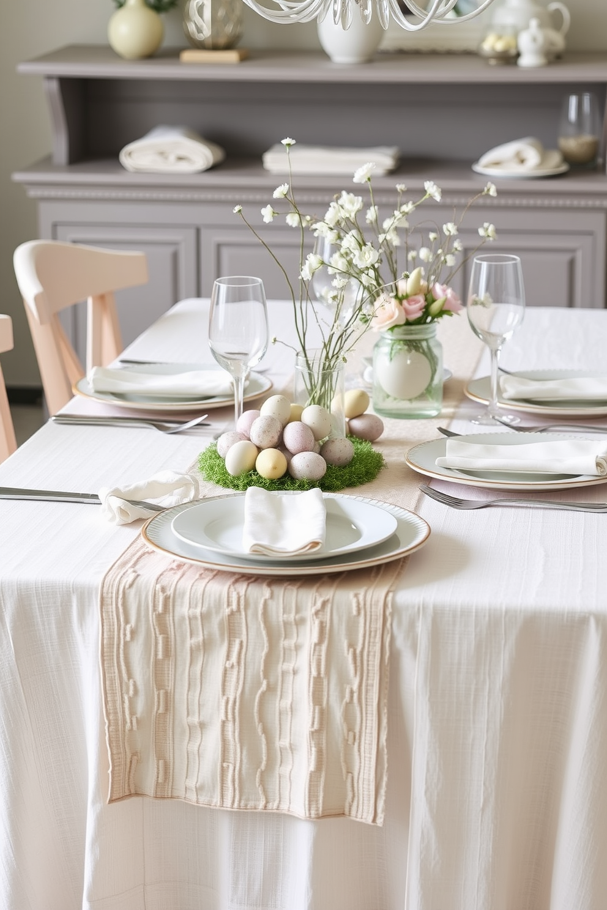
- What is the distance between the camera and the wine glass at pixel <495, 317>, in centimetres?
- The depth is 217.1 cm.
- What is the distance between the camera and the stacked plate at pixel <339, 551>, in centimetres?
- The depth is 175.2 cm.
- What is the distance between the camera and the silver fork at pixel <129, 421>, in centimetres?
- The depth is 224.5 cm.
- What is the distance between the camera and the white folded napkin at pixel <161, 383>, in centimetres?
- The depth is 234.3 cm.
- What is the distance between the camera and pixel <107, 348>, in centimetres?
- The depth is 291.0 cm.
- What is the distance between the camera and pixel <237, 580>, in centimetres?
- The depth is 175.4 cm.
